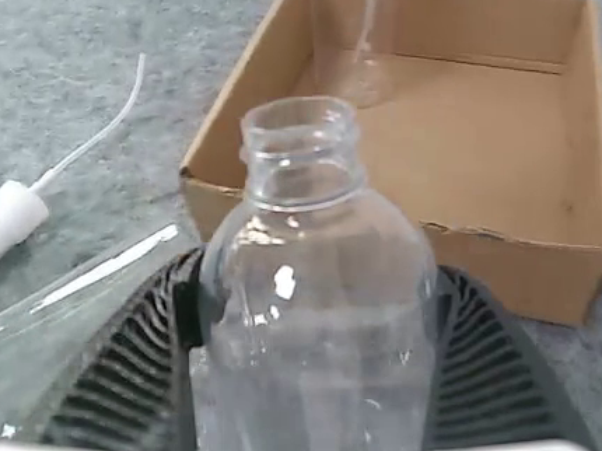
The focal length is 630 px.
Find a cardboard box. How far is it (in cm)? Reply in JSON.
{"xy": [492, 140], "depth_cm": 31.2}
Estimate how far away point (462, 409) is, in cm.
8.7
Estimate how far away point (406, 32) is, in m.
0.348
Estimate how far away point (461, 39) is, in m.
0.343
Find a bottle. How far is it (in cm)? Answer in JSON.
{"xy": [317, 310], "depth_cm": 10.8}
